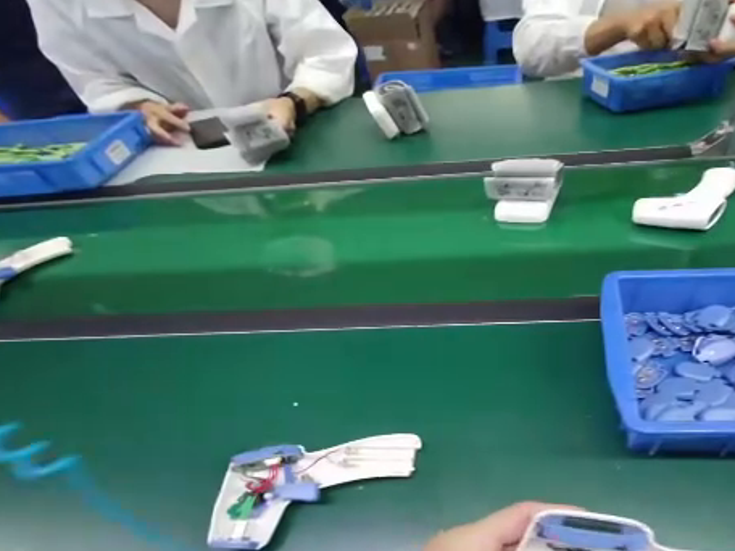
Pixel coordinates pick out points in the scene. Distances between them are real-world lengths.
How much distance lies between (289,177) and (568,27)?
0.60m

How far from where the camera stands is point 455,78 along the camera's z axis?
1.63 m

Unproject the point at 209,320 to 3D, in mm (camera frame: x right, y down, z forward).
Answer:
(-185, 77, 662)

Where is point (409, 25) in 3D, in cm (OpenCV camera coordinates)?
(24.7, -157.6, 278.3)

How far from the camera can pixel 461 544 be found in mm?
198

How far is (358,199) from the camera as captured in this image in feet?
4.48

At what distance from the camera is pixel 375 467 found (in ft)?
1.14

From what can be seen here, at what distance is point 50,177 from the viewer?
2.973 ft

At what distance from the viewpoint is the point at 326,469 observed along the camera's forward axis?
35.3cm

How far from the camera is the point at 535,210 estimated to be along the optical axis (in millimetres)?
583

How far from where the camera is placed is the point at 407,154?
0.89 metres

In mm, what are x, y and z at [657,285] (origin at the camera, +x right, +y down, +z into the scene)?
(231, 7, 371)

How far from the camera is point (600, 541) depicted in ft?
0.59
